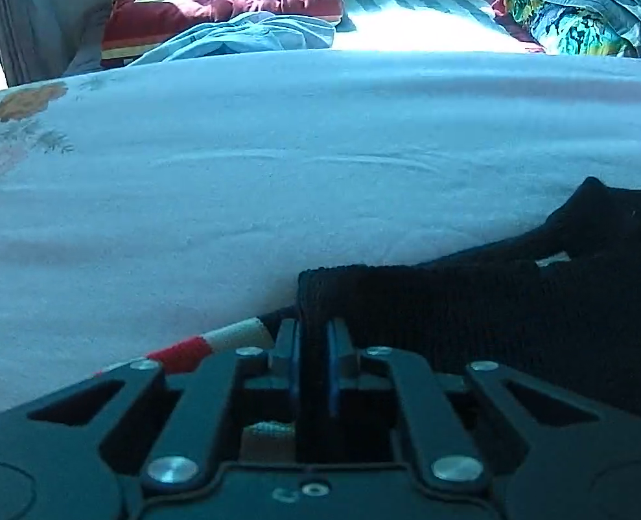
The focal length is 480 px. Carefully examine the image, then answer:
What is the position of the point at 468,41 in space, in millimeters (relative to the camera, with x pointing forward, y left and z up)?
(1053, -365, 526)

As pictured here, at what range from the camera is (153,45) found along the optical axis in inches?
38.91

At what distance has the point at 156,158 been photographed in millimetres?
243

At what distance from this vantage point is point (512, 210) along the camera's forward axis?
0.692 ft

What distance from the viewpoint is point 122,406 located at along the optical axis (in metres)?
0.078

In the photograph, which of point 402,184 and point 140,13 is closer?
point 402,184

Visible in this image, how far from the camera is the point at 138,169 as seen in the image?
0.235 metres

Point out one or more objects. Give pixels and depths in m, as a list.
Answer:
- crumpled blue garment (249, 36): 0.564 m
- wide bed (211, 192): 0.222 m
- dark red pillow (224, 1): 1.087 m
- small sweater (619, 296): 0.161 m

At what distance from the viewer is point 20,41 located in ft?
4.141

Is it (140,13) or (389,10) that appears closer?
(140,13)

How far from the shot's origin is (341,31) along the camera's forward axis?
111.0 centimetres

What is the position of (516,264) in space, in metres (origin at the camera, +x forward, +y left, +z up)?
(0.171, -0.073, -0.003)

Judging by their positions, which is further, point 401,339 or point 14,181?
point 14,181

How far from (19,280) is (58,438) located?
0.151m

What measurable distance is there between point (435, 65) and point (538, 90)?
2.94 inches

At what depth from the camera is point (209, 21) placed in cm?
102.5

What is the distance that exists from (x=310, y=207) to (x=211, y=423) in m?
0.147

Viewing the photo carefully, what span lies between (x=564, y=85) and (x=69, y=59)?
162.7 cm
